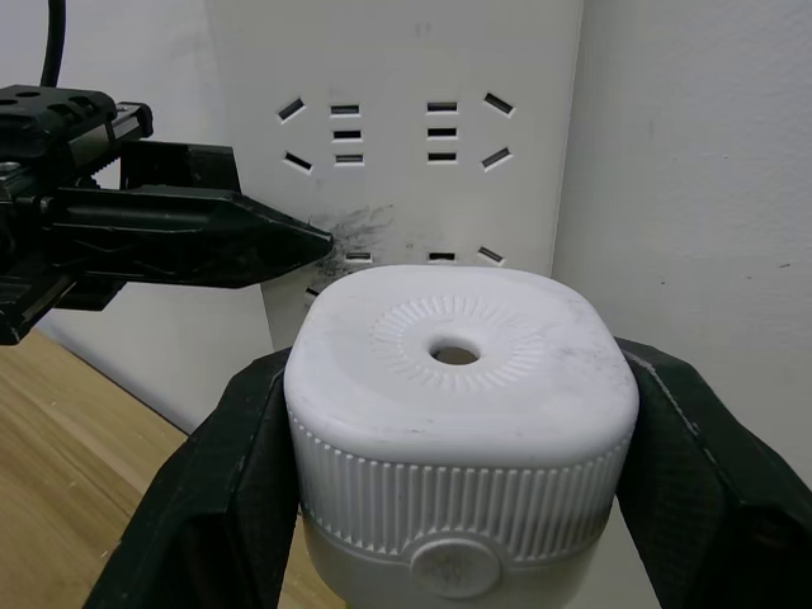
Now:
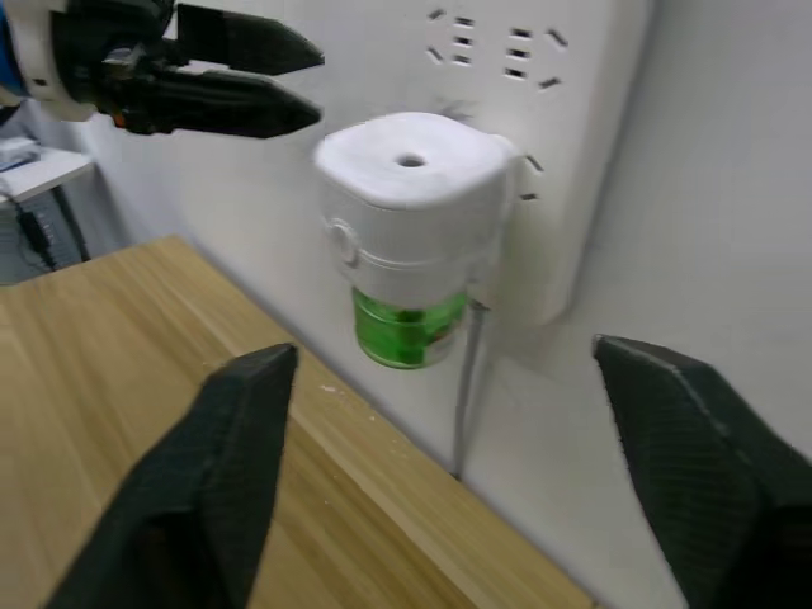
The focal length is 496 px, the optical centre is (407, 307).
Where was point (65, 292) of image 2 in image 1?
out of view
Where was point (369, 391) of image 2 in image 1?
hidden
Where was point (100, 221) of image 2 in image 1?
out of view
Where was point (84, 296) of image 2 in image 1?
out of view
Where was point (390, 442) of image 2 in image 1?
hidden
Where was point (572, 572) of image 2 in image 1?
out of view
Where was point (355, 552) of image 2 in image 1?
out of view
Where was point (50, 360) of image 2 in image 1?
out of view
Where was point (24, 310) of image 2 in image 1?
out of view
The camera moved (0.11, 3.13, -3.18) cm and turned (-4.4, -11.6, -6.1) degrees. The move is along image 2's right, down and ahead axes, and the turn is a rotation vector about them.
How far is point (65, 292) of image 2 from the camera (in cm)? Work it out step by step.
Match in image 1: out of view, so can't triangulate
Depth by eye ≈ 59.9 cm
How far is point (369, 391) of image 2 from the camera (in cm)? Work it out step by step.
Match in image 1: hidden, so can't triangulate
Depth by eye ≈ 46.7 cm
